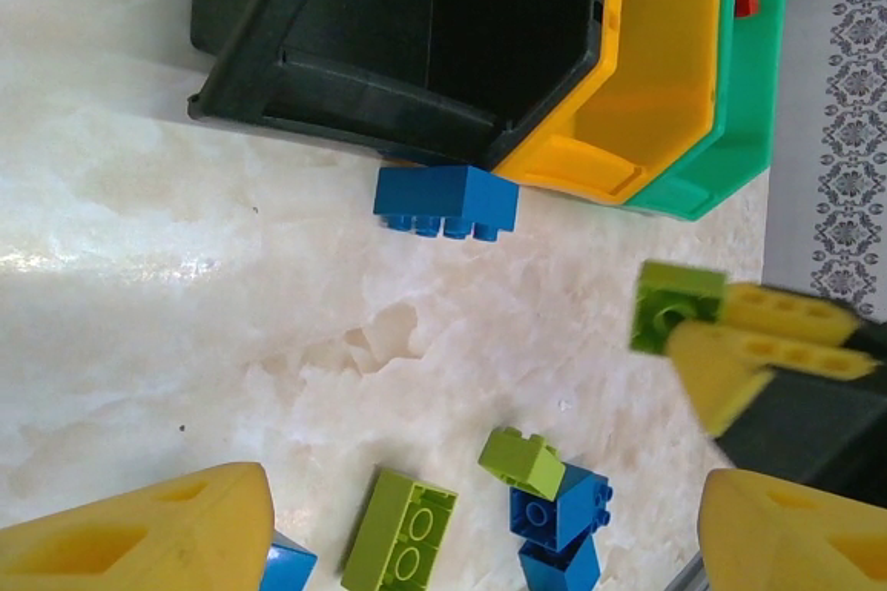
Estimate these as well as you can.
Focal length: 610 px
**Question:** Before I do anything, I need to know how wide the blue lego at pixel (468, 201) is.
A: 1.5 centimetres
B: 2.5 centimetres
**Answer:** B: 2.5 centimetres

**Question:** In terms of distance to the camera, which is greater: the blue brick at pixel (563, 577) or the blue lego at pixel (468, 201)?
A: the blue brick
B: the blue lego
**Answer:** A: the blue brick

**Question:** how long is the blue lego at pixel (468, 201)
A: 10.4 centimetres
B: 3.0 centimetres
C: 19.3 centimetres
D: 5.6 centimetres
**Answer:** D: 5.6 centimetres

